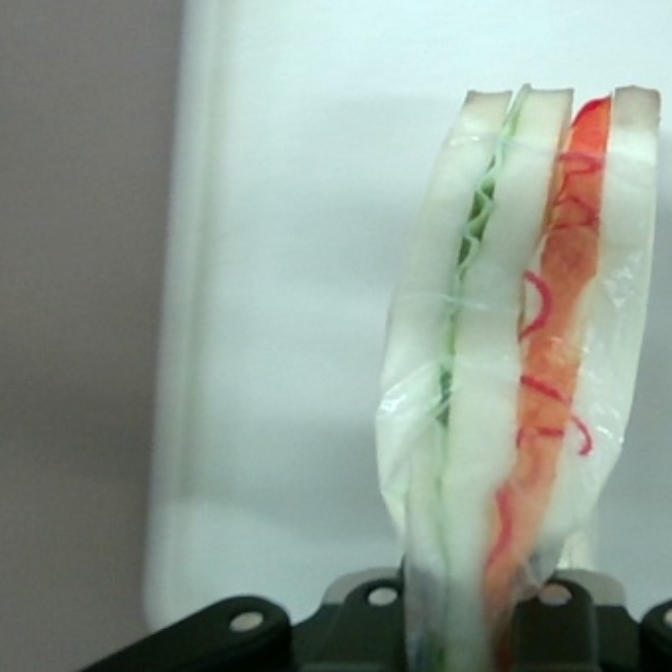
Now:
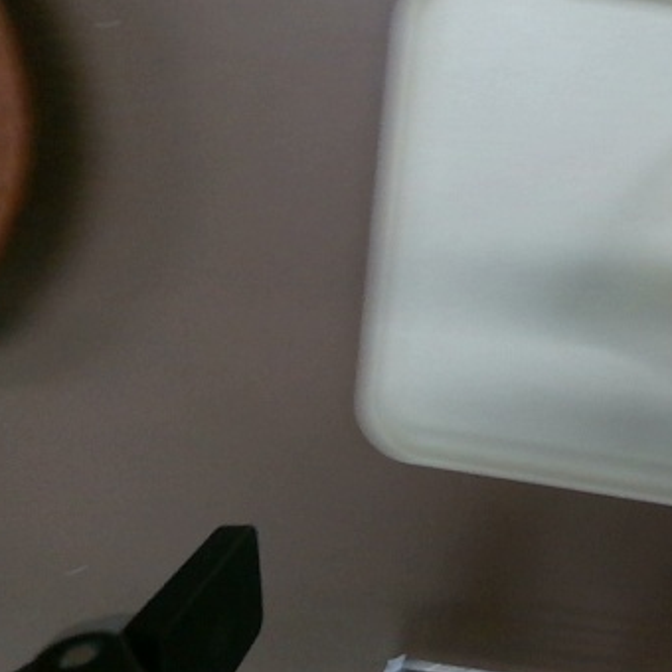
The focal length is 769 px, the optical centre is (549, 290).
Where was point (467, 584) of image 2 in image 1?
out of view
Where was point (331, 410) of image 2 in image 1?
[111, 595]
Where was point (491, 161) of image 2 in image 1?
[361, 225]
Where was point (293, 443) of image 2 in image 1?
[52, 643]
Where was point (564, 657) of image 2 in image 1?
out of view
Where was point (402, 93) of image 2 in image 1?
[211, 109]
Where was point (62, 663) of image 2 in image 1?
on the gripper
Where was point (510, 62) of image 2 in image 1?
[395, 65]
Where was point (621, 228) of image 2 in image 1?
hidden
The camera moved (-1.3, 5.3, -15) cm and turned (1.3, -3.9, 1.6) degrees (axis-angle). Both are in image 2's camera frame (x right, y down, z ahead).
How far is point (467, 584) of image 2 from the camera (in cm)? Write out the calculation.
Match in image 1: out of view, so can't triangulate
Depth by eye ≈ 45.3 cm
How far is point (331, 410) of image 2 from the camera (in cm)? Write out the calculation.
Match in image 1: (111, 595)
Lens distortion: small
Without the rotation = (111, 595) rotated by (-1.3, 3.9, -1.6) degrees = (183, 615)
Parallax in y = 615 - 410 = 205 px
Pixels from centre = 615 - 290 = 325 px
Depth = (focal length · move down - pixels from centre · move ahead) / parallax = (769 · 5.3 - 325 · (-15)) / 205 = (4075.7 - (-4875)) / 205 = 8950.7 / 205 = 43.7 cm
